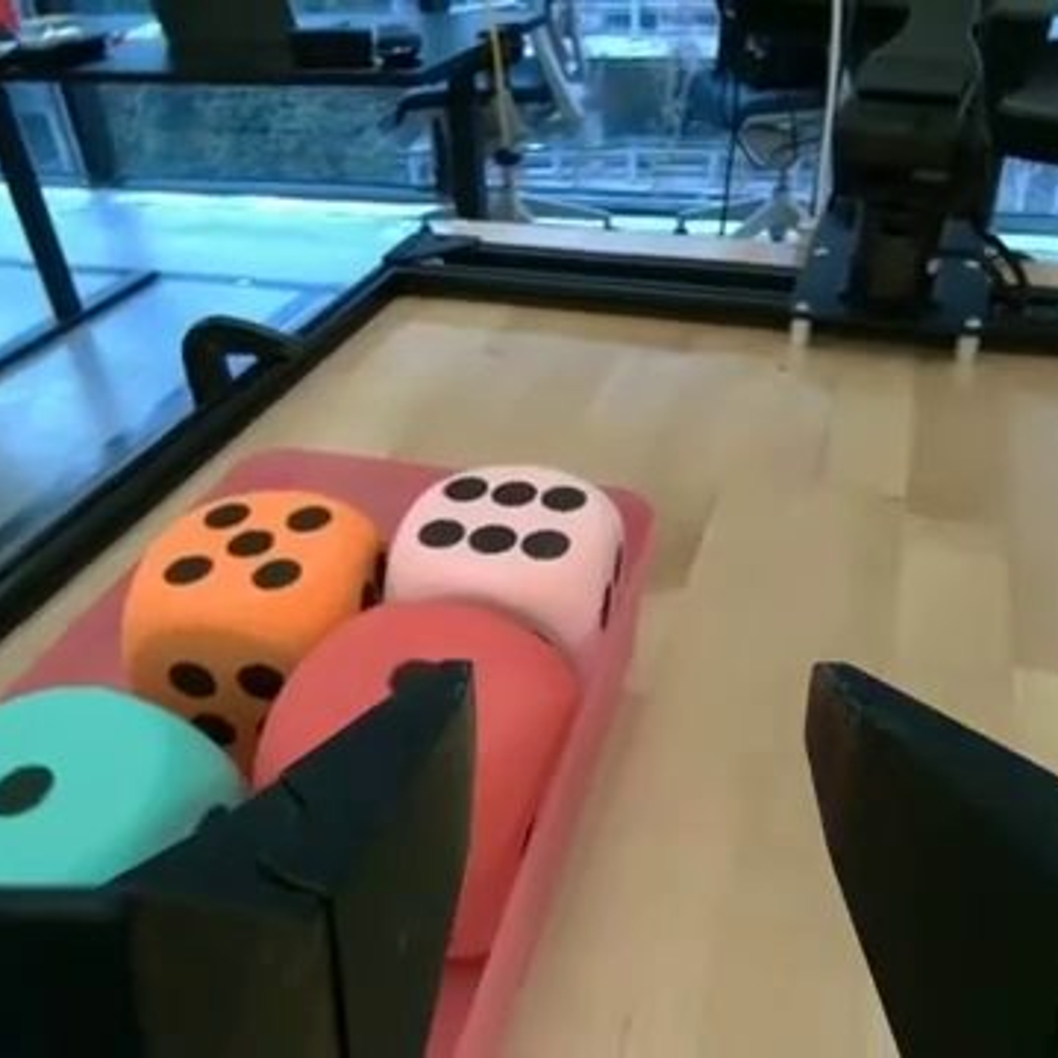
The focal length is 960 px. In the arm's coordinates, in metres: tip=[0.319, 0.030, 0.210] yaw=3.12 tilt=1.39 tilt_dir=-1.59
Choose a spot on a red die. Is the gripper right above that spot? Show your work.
Red die: pixel (527, 715)
Spot straight below the gripper: below the image
Offset right in the image ≈ -0.016 m
Offset up in the image ≈ 0.115 m
Image right, in the arm's axes = (cos(yaw), sin(yaw)) = (cos(3.12), sin(3.12)) = (-1.000, 0.022)
Image up, in the arm's axes = (-sin(yaw), cos(yaw)) = (-0.022, -1.000)
Move = offset right * image right + offset up * image up = -0.016 * (-1.000, 0.022) + 0.115 * (-0.022, -1.000) = (0.013, -0.115) m
Goal = tip + move = (0.319, 0.030) + (0.013, -0.115) = (0.332, -0.085) m
Distance to move = sqrt(0.013^2 + (-0.115)^2) = 0.116 m
Lined up (within 0.02 m)? 0.116 >= 0.02, so no
